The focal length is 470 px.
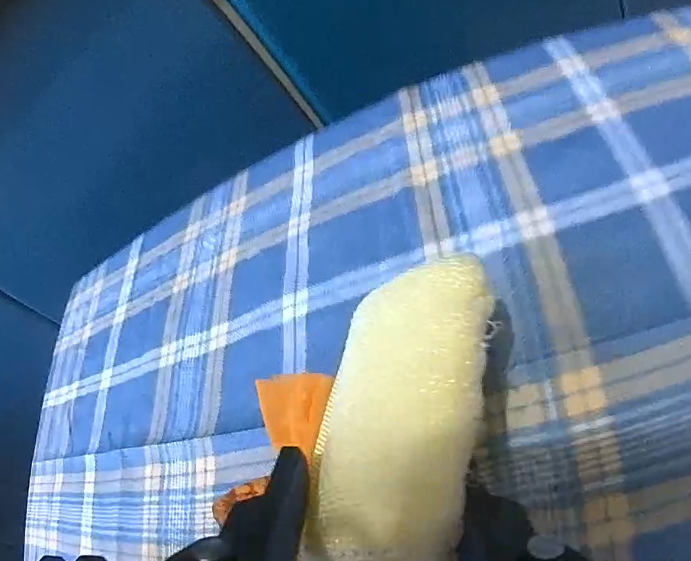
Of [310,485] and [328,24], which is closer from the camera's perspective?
[310,485]

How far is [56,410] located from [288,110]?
1.147ft

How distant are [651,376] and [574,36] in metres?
0.19

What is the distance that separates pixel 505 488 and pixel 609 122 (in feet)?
0.50

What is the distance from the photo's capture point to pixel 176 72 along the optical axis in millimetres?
386

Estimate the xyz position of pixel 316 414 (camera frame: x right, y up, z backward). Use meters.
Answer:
(-0.010, -0.044, -0.151)

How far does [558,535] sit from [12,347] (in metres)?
0.60

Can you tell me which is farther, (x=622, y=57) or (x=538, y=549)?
(x=622, y=57)

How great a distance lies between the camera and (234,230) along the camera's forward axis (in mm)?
261

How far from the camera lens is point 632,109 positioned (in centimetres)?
16.3

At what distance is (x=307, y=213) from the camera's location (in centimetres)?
23.3

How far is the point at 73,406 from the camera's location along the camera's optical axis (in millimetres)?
274

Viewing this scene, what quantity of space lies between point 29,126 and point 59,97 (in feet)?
0.13

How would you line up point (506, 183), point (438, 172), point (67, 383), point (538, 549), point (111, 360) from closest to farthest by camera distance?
point (538, 549) → point (506, 183) → point (438, 172) → point (111, 360) → point (67, 383)

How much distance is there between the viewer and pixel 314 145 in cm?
26.2

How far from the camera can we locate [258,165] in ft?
0.93

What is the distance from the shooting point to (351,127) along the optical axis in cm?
25.3

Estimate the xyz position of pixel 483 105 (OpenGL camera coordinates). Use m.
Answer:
(0.065, 0.086, -0.209)

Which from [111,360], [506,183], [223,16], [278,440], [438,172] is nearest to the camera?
[278,440]

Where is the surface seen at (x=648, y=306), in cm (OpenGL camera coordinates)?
(9.3, -0.6, -12.3)

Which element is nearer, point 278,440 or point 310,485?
point 310,485

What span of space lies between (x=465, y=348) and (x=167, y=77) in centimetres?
39.5

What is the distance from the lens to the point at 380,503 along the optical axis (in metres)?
0.10
